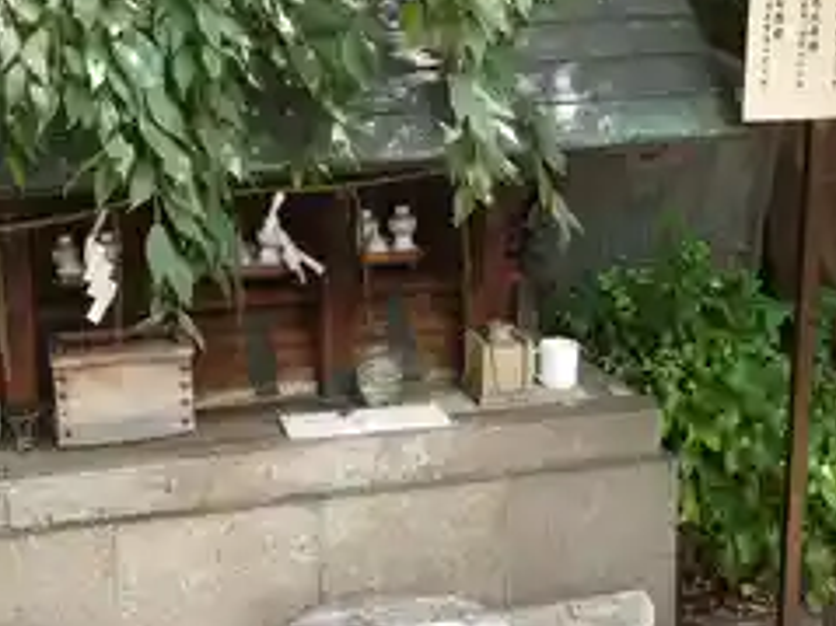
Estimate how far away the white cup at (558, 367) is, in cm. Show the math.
Endpoints: (558, 336), (558, 391)
Real size ≈ 19.6 cm
Size in pixels = 391 − 336 = 55 px
Focal length ≈ 1350 px
Depth = focal length × real size / size in pixels = 1350 × 19.6 / 55 = 481.1 cm
